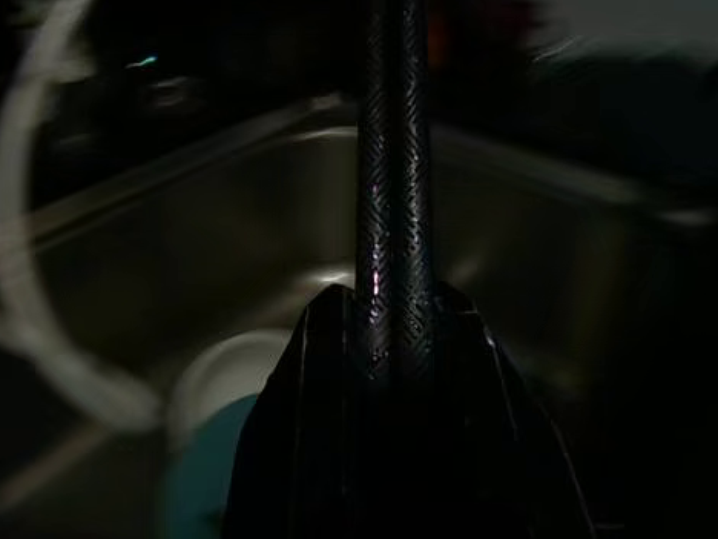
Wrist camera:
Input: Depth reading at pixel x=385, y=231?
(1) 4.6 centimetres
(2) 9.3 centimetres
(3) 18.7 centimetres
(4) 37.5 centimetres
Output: 2
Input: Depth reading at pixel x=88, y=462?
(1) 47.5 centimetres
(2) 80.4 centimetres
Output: 1
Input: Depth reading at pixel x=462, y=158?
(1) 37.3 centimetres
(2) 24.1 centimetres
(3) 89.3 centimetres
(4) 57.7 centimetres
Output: 4
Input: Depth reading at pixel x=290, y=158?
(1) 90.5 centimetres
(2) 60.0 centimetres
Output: 2
